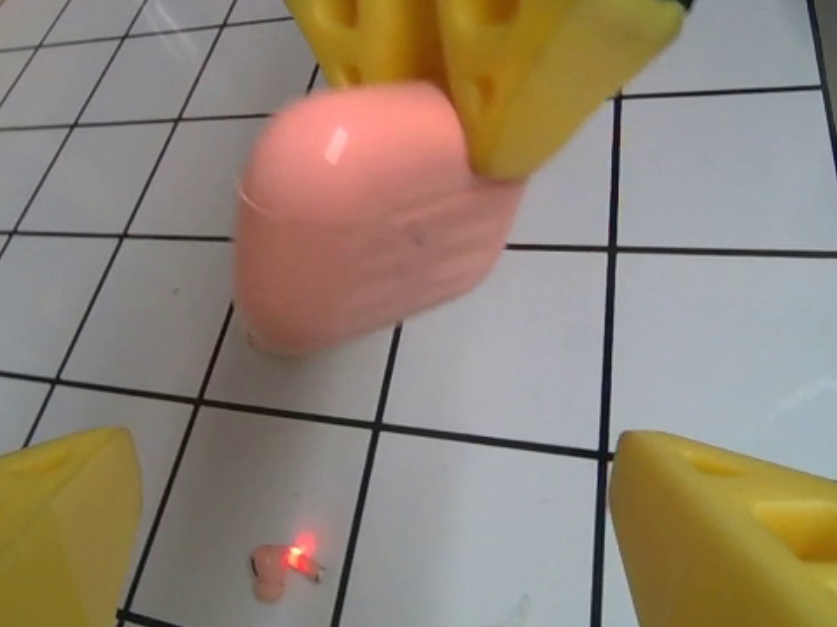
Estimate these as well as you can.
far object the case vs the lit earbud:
The lit earbud.
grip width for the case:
3.9 cm.
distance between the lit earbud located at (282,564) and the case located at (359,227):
24.8 cm.
